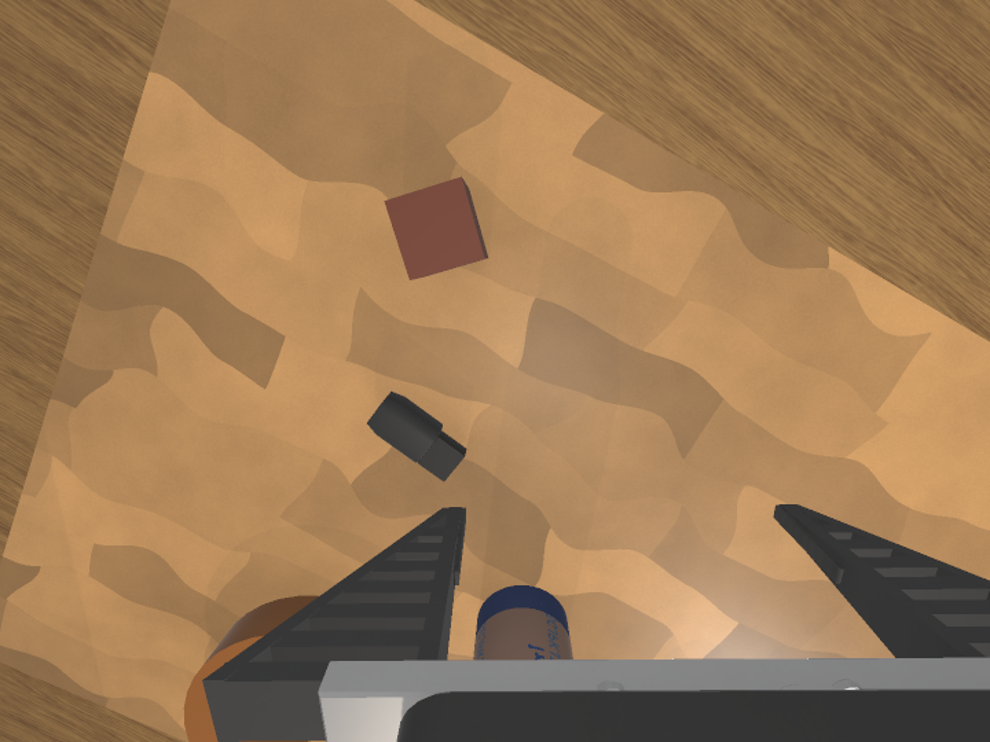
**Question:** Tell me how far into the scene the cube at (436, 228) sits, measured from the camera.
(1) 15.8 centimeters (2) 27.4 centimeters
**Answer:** (1)

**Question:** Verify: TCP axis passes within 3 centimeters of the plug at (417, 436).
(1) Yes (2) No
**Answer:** (2)

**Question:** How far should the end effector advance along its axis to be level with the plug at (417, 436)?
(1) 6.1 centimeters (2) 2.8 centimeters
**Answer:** (1)

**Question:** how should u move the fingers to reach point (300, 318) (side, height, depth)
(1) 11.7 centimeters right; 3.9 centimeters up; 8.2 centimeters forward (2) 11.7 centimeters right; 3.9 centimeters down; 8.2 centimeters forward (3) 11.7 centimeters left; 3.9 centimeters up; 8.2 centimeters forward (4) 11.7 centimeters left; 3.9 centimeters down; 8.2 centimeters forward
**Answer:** (3)

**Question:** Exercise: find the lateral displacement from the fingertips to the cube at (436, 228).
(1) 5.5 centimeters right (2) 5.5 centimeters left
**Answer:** (2)

